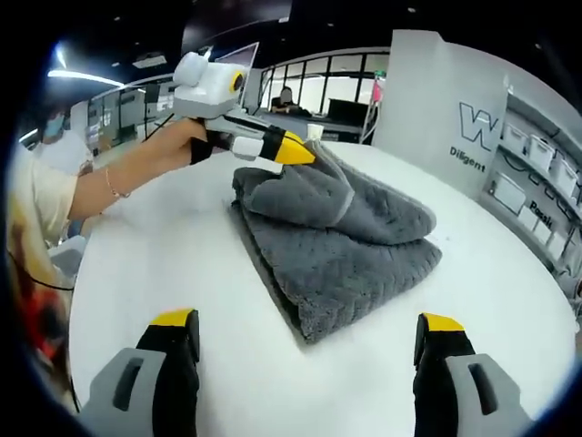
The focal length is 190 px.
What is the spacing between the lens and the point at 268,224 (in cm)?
23.5

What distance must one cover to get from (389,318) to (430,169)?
262.8 cm

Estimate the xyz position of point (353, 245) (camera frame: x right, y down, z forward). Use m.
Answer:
(0.061, 0.021, 0.223)

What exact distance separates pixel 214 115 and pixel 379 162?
0.692 meters

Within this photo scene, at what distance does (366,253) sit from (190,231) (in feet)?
0.742

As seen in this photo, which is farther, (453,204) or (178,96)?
(453,204)

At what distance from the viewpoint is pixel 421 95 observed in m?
1.700

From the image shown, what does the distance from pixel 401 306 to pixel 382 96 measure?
292.4 centimetres

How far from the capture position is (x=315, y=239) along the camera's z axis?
0.732 feet

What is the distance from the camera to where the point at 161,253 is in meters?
0.187

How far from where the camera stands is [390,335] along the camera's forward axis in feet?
0.486

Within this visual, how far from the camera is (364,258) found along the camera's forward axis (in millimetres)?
208

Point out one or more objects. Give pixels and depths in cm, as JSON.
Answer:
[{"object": "white round tabletop", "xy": [164, 264], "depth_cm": 17.6}]

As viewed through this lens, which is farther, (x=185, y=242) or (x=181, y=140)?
(x=185, y=242)

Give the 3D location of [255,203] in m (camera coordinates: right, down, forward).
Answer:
(-0.053, -0.028, 0.221)

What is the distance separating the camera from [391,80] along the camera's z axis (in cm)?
188.5

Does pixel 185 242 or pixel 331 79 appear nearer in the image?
pixel 185 242

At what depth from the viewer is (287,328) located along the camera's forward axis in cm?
14.8
